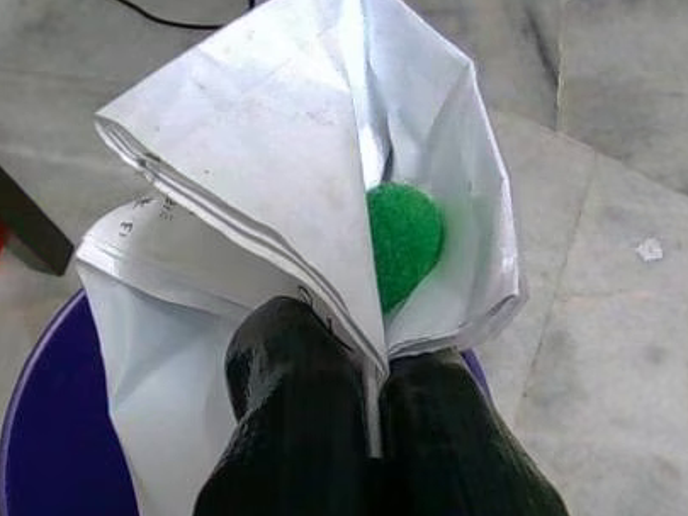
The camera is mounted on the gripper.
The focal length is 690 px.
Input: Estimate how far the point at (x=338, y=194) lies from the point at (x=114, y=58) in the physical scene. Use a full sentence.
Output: Measured point to point, the point at (x=114, y=58) and the point at (x=338, y=194) are 82.2 centimeters apart.
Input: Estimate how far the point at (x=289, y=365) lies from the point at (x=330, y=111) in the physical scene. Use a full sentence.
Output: Measured point to point, the point at (x=330, y=111) and the point at (x=289, y=365) are 4.7 centimeters apart.
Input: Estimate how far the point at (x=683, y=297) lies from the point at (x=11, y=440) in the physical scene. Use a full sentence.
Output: Measured point to point, the point at (x=11, y=440) and the point at (x=683, y=297) are 63.6 centimeters apart.
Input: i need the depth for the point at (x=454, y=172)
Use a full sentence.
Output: In this image, the depth of the point at (x=454, y=172) is roughly 10.6 centimeters.
